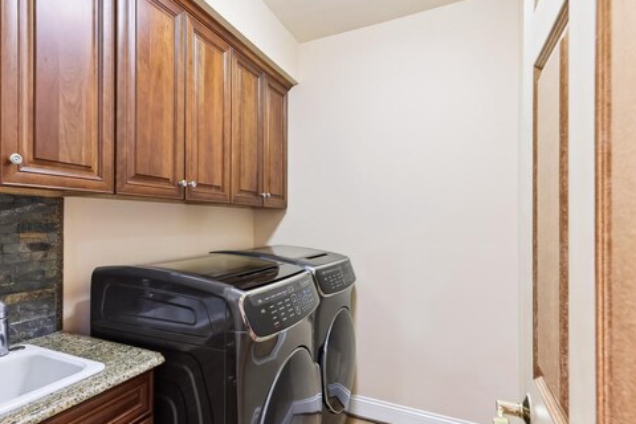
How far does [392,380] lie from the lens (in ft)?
7.60

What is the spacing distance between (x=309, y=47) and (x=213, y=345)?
86.5 inches

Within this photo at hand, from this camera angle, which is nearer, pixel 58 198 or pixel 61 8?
pixel 61 8

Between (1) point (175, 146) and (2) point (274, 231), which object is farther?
(2) point (274, 231)

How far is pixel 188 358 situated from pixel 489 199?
180cm

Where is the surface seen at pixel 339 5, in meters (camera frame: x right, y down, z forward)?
(0.12, -1.23, 2.19)

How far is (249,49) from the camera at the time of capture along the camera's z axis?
6.76ft

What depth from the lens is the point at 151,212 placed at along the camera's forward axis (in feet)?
5.95

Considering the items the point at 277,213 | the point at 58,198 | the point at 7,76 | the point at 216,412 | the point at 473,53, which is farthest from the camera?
the point at 277,213

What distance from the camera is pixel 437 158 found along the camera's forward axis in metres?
2.24

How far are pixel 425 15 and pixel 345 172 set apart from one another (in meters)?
1.06

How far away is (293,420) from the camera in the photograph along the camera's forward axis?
1.36 meters

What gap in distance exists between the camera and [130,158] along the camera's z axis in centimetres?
128

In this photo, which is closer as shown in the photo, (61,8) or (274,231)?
(61,8)

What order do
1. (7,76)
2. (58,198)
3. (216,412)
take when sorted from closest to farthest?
(7,76)
(216,412)
(58,198)

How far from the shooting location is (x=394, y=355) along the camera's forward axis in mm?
2322

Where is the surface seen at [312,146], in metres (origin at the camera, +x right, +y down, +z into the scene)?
(-0.06, -0.46, 2.54)

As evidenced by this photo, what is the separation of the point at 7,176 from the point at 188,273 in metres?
0.59

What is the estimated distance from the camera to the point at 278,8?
2.19 m

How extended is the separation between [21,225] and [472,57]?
2405 millimetres

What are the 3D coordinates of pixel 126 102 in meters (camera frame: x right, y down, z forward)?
(-0.71, -0.40, 1.26)

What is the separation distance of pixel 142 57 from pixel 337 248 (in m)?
1.63

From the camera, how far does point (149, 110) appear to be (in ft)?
4.48
